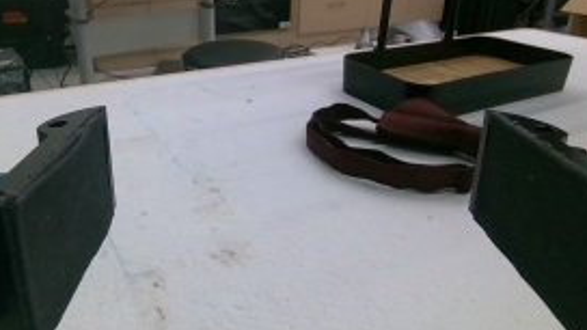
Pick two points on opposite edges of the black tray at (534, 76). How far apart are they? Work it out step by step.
Actual size ≈ 20.2 cm
Edge pixels: (344, 89), (571, 62)
Apparent size = √((571 − 344)² + (89 − 62)²) = 229 px
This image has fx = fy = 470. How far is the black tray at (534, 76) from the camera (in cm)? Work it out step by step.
Depth = focal length × actual size / apparent size = 470 × 20.2 / 229 = 41.5 cm
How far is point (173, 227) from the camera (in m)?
0.226
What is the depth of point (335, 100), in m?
0.394
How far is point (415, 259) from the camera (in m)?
0.205
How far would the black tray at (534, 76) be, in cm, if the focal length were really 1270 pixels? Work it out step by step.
Depth = focal length × actual size / apparent size = 1270 × 20.2 / 229 = 112.0 cm
